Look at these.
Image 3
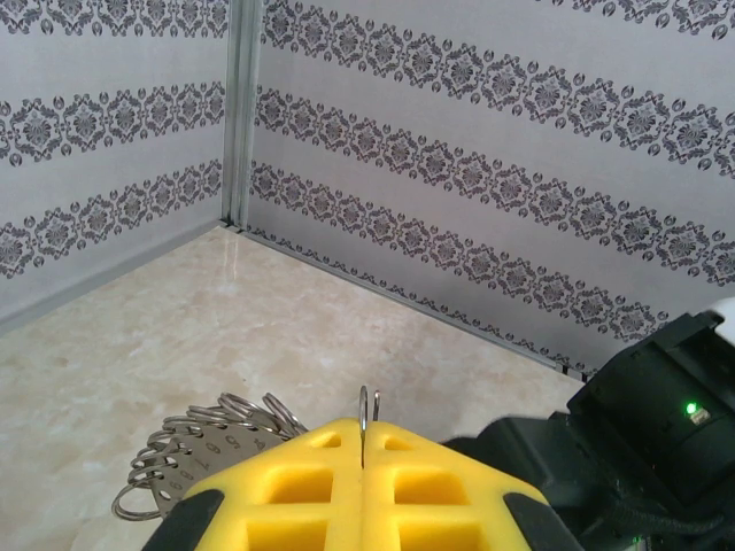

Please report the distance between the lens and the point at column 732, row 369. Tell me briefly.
Approximately 8.3 inches.
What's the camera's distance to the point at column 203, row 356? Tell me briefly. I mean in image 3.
Maybe 21.5 inches.
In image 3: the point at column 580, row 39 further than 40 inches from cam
no
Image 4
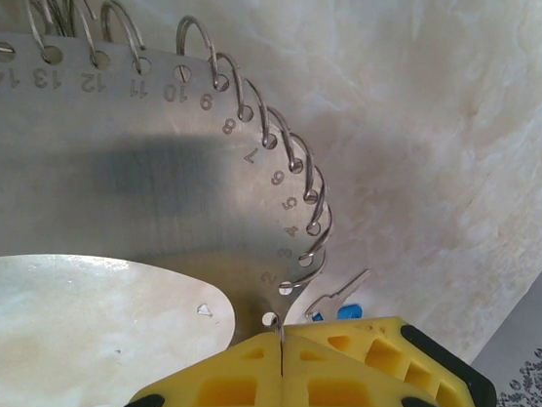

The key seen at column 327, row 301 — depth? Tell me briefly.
Approximately 9.3 inches.
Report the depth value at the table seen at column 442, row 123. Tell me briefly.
Close to 8.6 inches.
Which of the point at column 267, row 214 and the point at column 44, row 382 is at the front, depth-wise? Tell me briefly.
The point at column 267, row 214 is closer to the camera.
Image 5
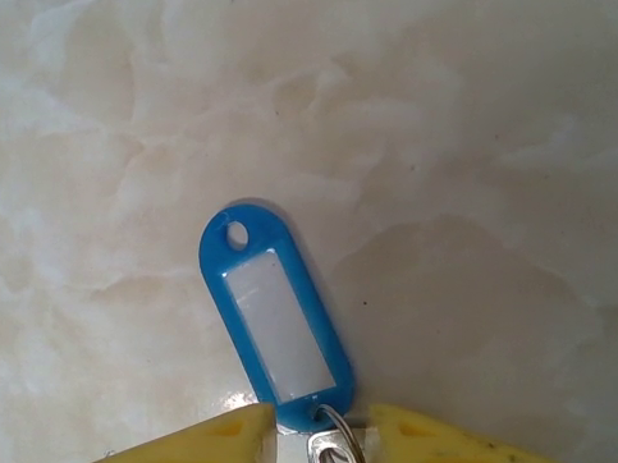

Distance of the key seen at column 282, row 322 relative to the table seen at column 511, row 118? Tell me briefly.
Around 2.3 inches.
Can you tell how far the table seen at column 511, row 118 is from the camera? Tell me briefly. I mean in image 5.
Looks like 3.3 inches.
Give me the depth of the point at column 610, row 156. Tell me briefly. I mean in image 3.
23.3 inches from the camera.
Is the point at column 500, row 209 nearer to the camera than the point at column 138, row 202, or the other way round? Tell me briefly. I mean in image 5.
The closer one is the point at column 500, row 209.
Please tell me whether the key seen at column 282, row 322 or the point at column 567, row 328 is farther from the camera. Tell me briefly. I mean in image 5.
The key seen at column 282, row 322 is further.
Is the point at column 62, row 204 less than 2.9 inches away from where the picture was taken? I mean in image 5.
no
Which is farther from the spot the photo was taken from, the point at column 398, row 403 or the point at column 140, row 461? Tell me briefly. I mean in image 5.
The point at column 398, row 403.
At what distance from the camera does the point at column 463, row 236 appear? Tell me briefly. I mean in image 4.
About 12.1 inches from the camera.
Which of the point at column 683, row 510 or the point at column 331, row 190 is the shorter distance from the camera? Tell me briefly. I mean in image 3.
The point at column 683, row 510 is in front.
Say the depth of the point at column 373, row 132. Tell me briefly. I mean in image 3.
Estimated at 28.1 inches.
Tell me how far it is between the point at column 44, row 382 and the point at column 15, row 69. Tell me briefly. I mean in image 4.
About 4.9 inches, straight-line.
